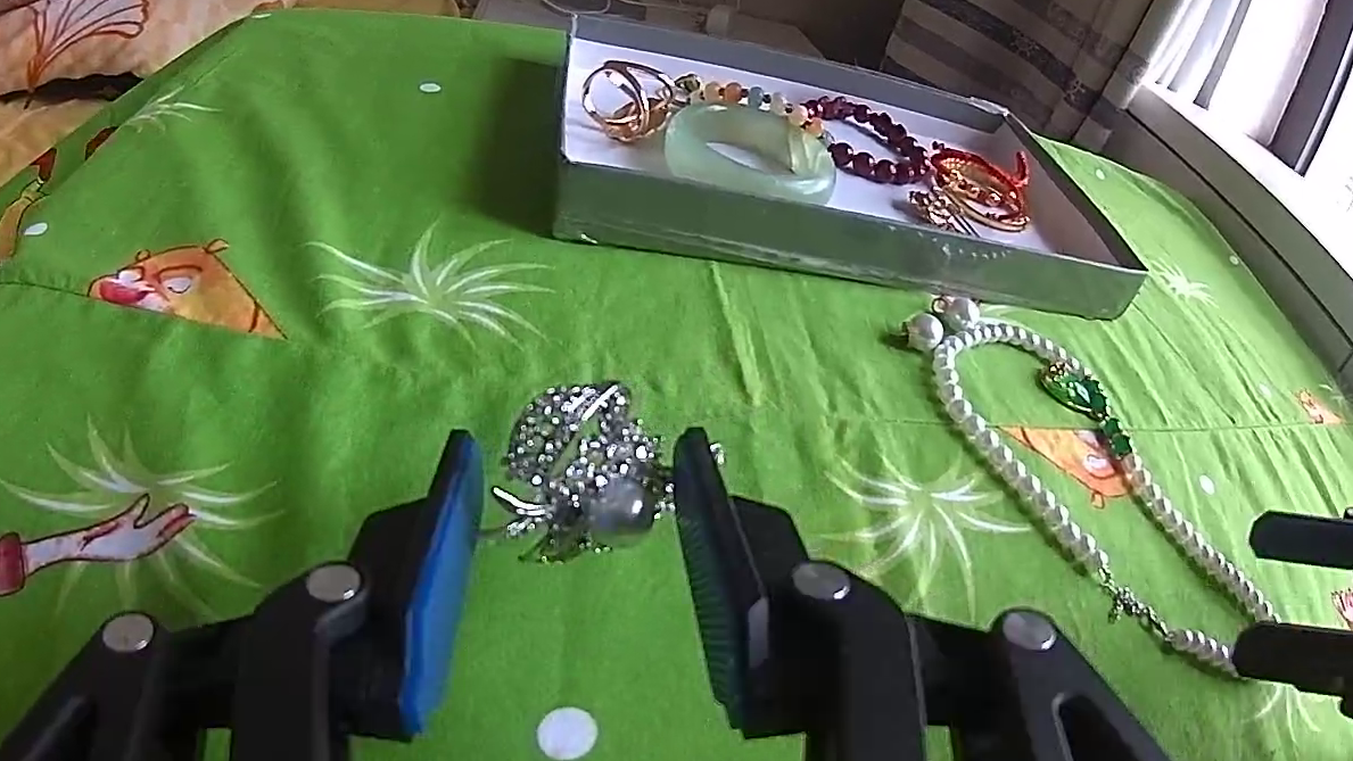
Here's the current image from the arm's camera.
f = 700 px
1. between the grey box and the sparkly silver brooch which is further from camera
The grey box is further.
2. The sparkly silver brooch less wide than 0.01 meters? True or false?
False
